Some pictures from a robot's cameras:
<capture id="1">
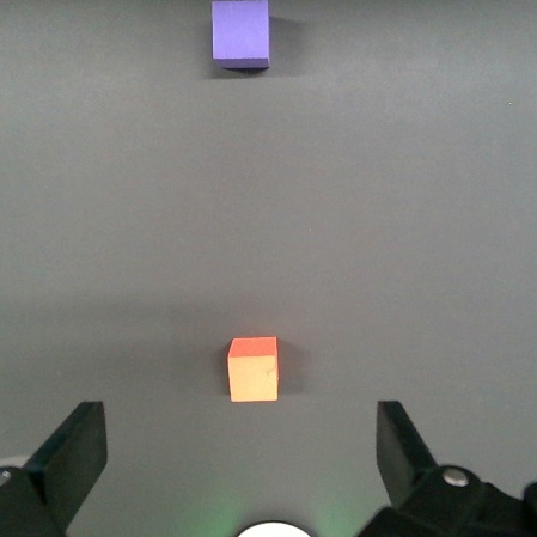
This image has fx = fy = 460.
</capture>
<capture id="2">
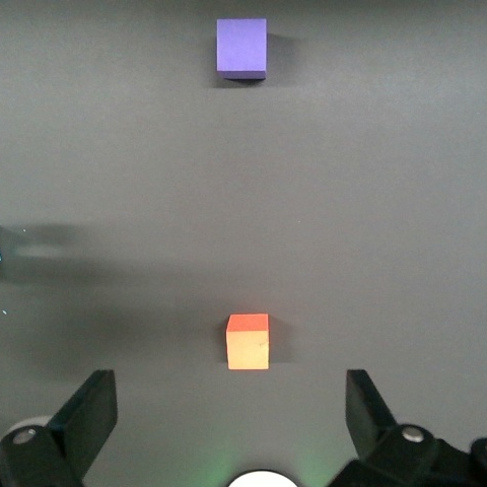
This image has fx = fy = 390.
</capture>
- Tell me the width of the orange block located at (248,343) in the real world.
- About 0.062m.
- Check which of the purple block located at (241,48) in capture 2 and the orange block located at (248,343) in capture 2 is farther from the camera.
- Looks like the orange block.
